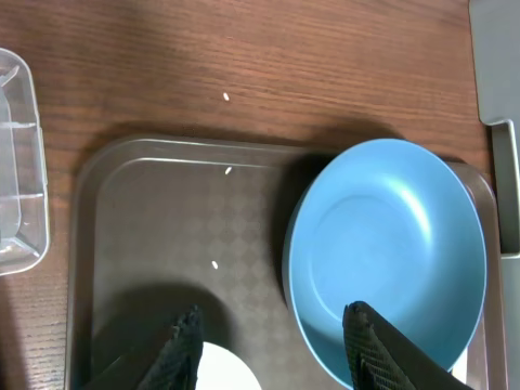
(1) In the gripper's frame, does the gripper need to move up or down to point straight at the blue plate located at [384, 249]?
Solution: Down
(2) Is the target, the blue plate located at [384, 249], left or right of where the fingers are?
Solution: Right
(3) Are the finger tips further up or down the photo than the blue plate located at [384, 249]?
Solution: Down
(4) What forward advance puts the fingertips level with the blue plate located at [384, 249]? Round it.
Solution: 20 cm
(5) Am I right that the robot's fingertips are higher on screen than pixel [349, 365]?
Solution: Yes
